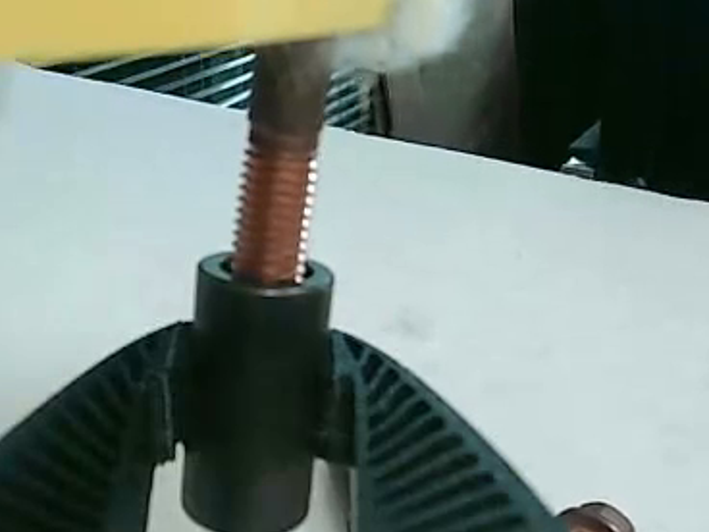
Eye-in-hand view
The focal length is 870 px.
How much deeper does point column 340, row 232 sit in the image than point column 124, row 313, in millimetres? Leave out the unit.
71
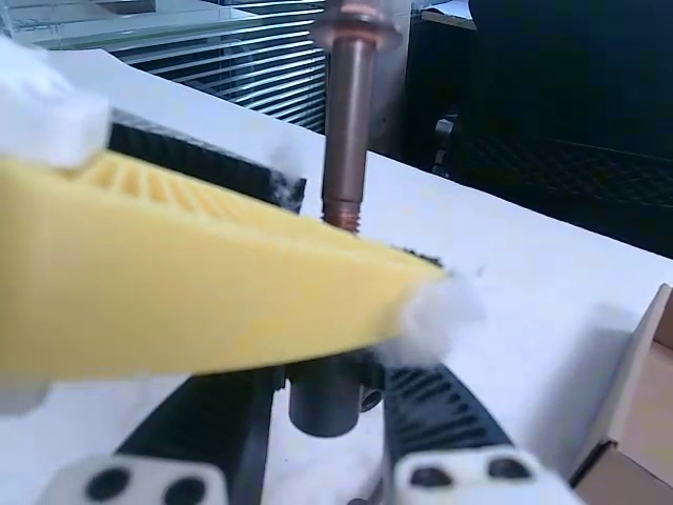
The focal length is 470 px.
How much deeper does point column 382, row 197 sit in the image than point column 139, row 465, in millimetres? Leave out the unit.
361
